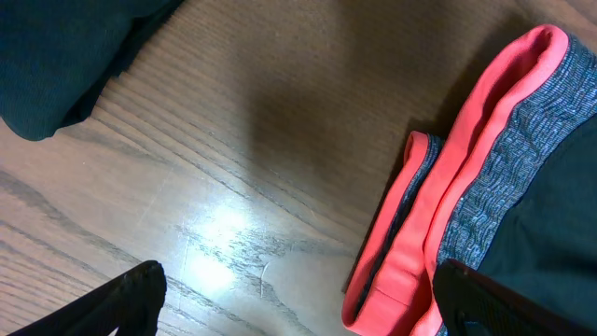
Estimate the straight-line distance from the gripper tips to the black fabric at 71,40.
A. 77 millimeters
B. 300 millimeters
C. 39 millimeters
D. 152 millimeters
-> D.
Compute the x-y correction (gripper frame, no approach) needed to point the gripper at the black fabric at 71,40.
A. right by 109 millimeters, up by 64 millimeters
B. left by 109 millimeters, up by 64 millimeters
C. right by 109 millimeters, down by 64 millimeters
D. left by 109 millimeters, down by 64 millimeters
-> B.
